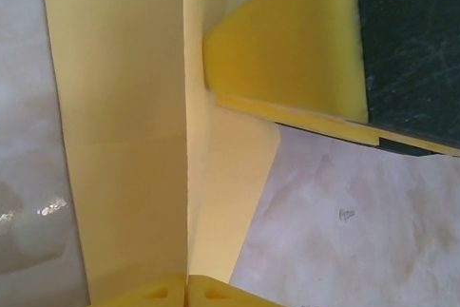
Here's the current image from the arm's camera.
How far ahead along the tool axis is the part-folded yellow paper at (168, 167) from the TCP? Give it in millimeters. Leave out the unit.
36

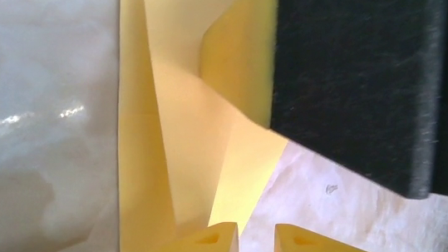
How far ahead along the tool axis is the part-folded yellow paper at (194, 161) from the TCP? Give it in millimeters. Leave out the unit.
31

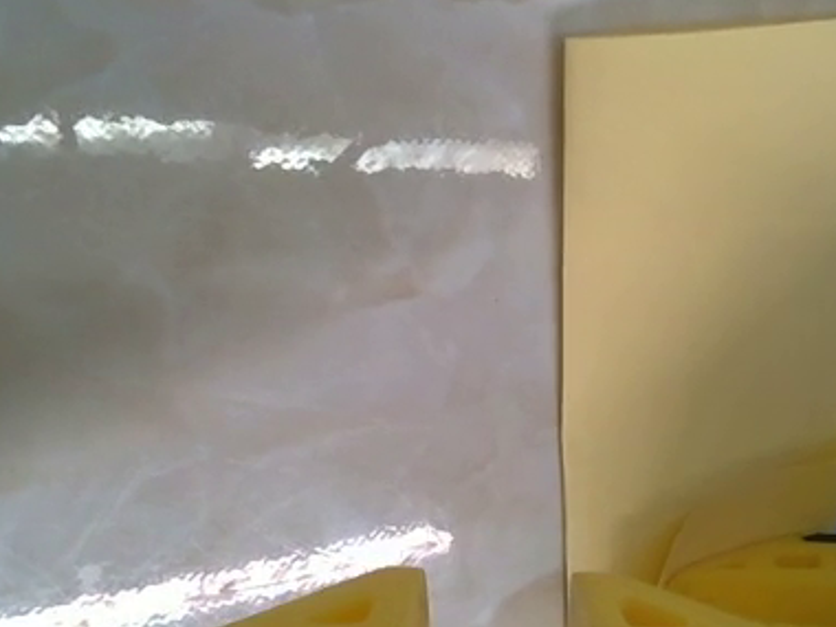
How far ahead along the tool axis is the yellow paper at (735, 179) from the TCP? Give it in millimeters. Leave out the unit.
87

